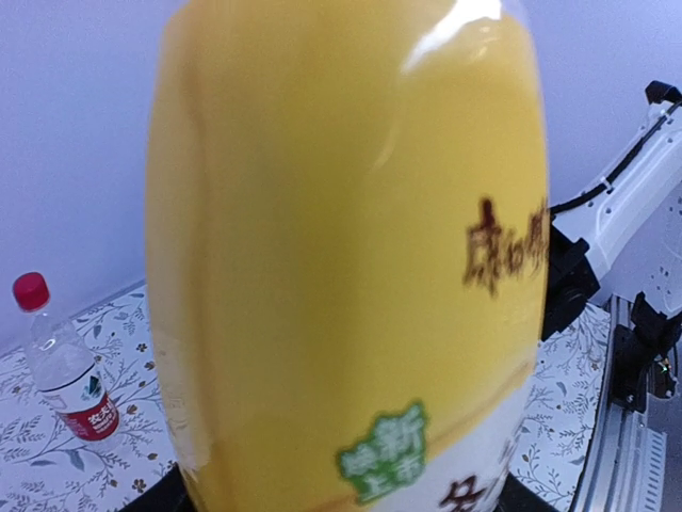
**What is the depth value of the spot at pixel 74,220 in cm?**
46.7 cm.

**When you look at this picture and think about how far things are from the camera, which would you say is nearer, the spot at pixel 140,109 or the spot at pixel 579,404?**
The spot at pixel 579,404.

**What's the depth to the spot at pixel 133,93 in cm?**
47.2 cm.

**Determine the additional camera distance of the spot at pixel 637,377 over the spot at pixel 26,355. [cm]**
17.9 cm.

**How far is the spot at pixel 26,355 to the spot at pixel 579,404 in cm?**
64.3 cm.

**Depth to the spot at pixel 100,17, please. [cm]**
37.4 cm.

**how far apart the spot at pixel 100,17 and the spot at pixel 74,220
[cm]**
31.2 cm.

